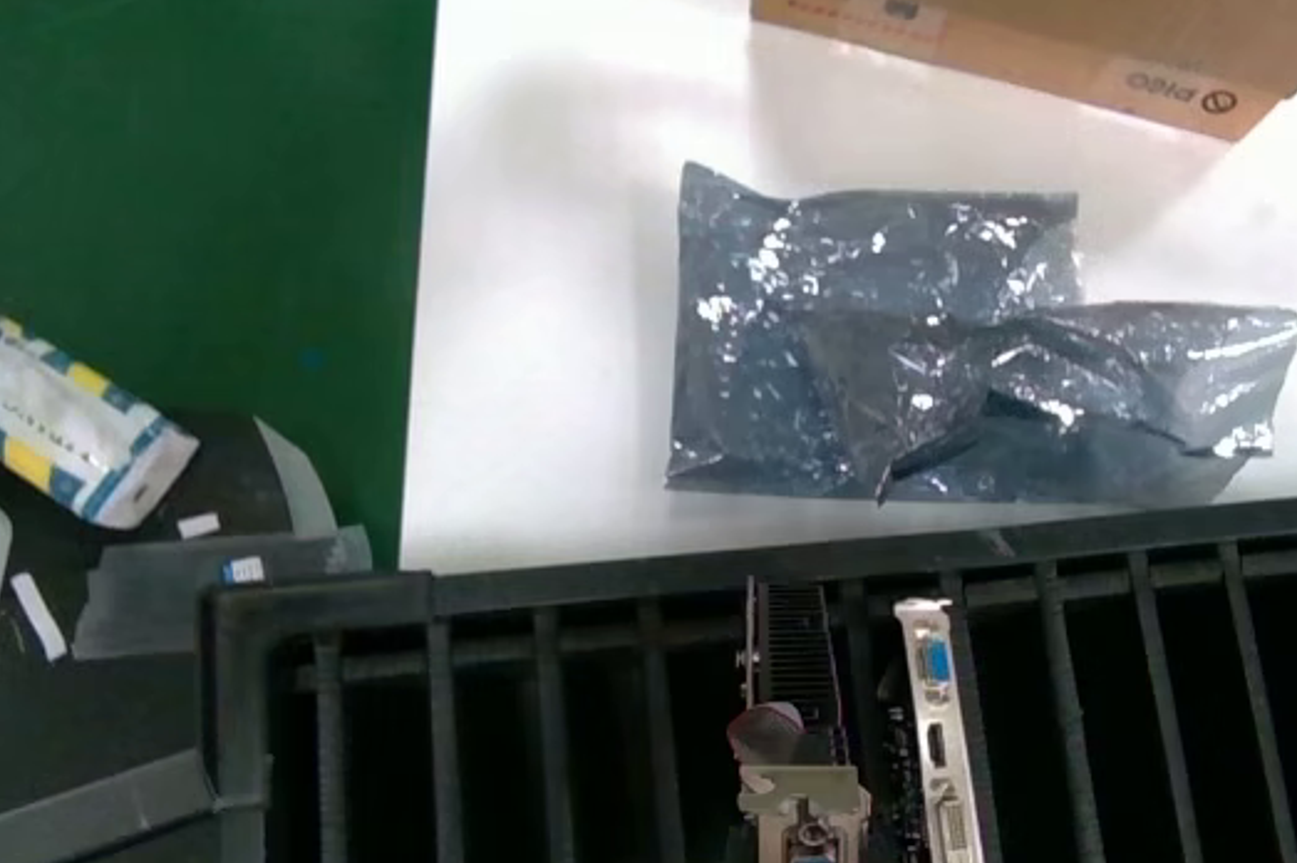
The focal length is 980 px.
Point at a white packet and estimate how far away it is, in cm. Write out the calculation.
Position in the image: (58, 407)
Endpoints: (18, 475), (88, 369)
Size in pixels = sqrt((88 - 18)**2 + (475 - 369)**2) = 127 px
Physical size ~ 10.9 cm
Depth = focal length * physical size / size in pixels = 980 * 10.9 / 127 = 84.1 cm
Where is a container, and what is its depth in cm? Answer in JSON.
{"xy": [973, 373], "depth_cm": 42.9}
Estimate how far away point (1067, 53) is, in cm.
54.6
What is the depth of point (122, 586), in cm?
89.0
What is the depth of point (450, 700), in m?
0.35
